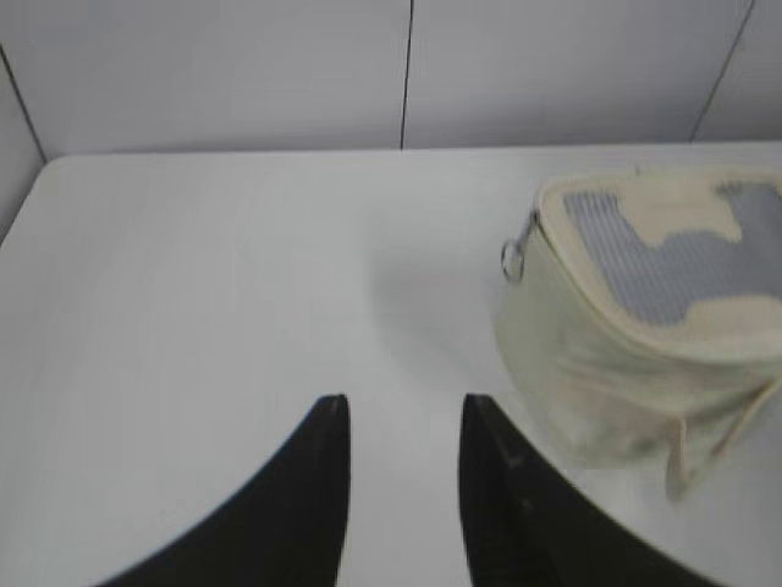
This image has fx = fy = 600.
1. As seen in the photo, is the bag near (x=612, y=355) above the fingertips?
Yes.
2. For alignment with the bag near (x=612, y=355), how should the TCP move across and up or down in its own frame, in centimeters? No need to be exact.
Right by 12cm, then down by 9cm.
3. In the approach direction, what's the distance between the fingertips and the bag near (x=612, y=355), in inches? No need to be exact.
8in.
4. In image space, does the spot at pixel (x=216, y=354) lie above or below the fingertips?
Above.
